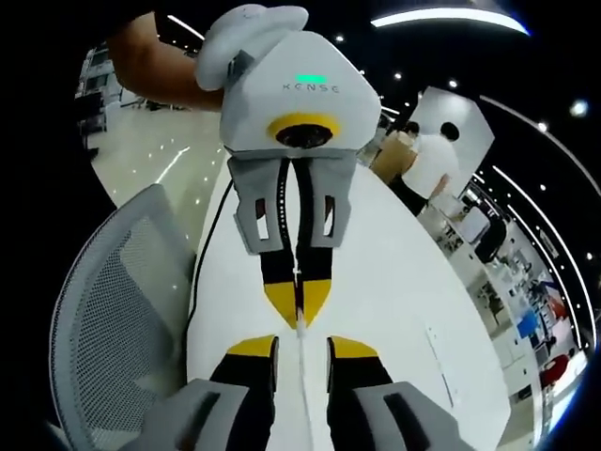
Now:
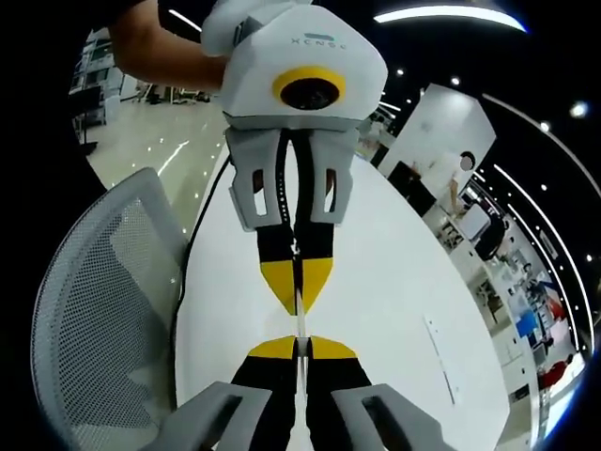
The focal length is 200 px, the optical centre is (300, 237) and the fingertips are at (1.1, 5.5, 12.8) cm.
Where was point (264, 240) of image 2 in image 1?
[267, 264]
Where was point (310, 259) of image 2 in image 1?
[310, 281]
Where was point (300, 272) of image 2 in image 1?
[301, 292]
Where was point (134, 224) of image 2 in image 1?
[143, 238]
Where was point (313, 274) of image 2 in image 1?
[313, 295]
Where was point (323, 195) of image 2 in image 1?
[322, 221]
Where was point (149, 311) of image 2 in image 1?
[159, 322]
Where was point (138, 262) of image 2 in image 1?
[147, 274]
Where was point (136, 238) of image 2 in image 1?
[145, 251]
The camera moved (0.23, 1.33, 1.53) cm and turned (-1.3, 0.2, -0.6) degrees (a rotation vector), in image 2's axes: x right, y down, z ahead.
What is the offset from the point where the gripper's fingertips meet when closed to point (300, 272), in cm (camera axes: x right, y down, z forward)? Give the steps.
In image 1: (301, 292)
Lens distortion: too large to triangulate
Depth ≈ 14.5 cm
Right of the camera = (x - centre x) * depth / focal length = (300 - 300) * 14.5 / 200 = 0.0 cm
Down from the camera = (y - centre y) * depth / focal length = (272 - 237) * 14.5 / 200 = 2.5 cm
From the fingertips = (right, down, depth) - fingertips = (0.0, 2.5, 14.5) - (1.1, 5.5, 12.8) = (-1.1, -3.0, 1.7) cm
Would closing now pinch that exact spot? no
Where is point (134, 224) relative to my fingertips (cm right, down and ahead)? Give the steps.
In image 1: (143, 238)
Lens distortion: too large to triangulate
Depth ≈ 20.6 cm
Right of the camera ≈ -23.1 cm
Down from the camera ≈ -1.9 cm
From the fingertips = (right, down, depth) - fingertips = (-23.1, -1.9, 20.6) - (1.1, 5.5, 12.8) = (-24.2, -7.4, 7.8) cm
Would closing now pinch that exact spot? no
